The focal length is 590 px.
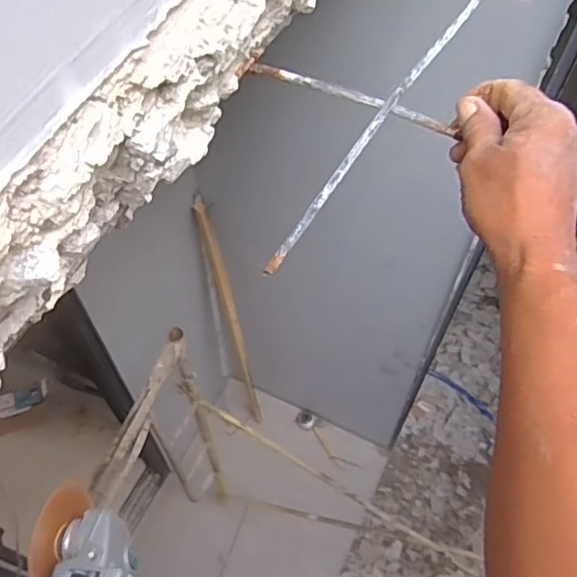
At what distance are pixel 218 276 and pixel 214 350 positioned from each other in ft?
1.518

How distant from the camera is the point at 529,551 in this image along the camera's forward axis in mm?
282

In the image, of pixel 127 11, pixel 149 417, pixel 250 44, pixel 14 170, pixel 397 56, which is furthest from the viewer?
pixel 149 417

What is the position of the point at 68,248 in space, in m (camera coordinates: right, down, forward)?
(-0.122, -0.022, 0.323)

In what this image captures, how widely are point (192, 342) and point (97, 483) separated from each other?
4.665 feet

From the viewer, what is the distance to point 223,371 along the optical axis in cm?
287.4

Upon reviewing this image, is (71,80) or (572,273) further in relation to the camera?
(572,273)

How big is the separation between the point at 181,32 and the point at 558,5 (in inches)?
44.00

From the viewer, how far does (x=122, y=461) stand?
136.2cm

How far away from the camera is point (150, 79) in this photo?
31.4 cm

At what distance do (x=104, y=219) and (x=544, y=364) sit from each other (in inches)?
10.80

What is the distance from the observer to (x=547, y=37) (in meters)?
1.243

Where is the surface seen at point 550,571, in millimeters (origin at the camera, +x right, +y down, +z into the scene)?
(117, 127, 267)

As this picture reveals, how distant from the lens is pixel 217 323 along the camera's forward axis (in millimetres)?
2561

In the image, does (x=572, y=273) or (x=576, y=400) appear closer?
(x=576, y=400)

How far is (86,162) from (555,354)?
0.867ft

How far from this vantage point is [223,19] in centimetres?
36.4

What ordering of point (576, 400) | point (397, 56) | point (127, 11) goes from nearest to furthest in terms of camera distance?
point (127, 11)
point (576, 400)
point (397, 56)

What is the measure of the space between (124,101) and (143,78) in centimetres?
1.6

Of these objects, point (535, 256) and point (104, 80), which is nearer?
point (104, 80)

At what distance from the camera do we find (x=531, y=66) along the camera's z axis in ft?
4.222

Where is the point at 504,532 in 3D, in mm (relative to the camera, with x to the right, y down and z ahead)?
(109, 124, 302)

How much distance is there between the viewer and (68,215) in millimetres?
292
